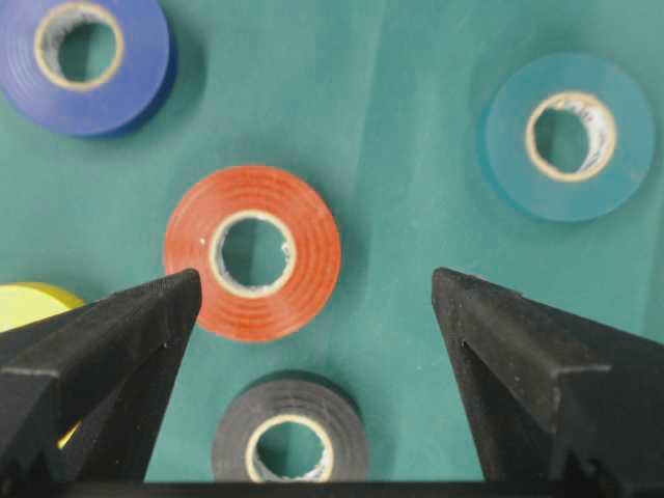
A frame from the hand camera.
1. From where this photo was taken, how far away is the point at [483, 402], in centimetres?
12.5 cm
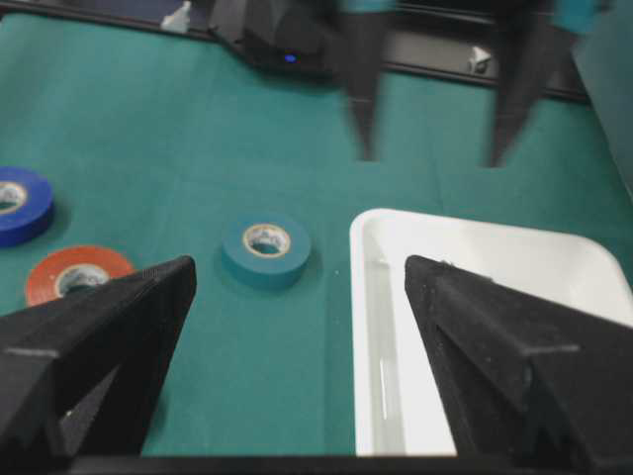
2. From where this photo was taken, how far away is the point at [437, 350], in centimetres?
13.4 cm
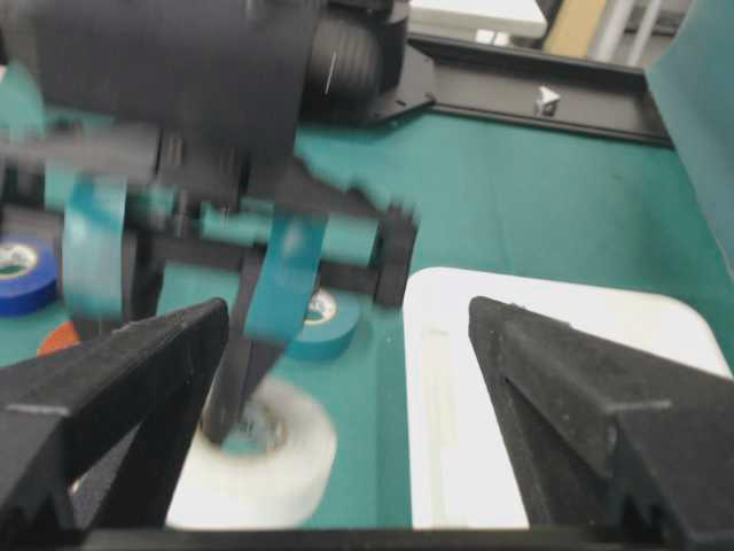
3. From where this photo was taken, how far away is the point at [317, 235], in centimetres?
22.5 cm
